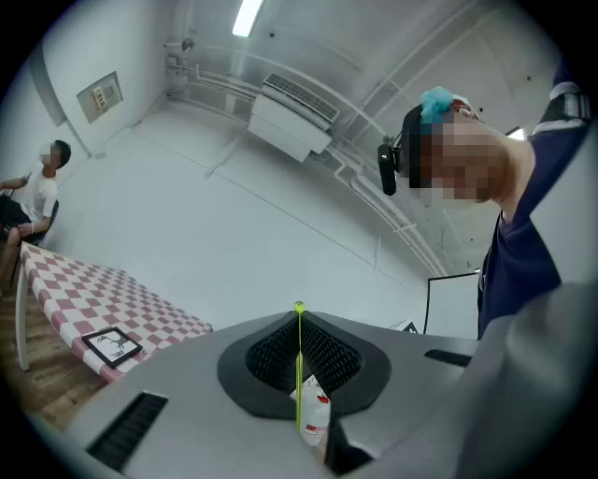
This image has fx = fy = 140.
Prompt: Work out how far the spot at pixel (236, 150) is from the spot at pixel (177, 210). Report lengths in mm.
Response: 1080 millimeters

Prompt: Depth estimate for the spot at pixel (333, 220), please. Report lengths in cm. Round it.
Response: 189 centimeters

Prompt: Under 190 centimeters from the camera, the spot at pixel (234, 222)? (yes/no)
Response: yes

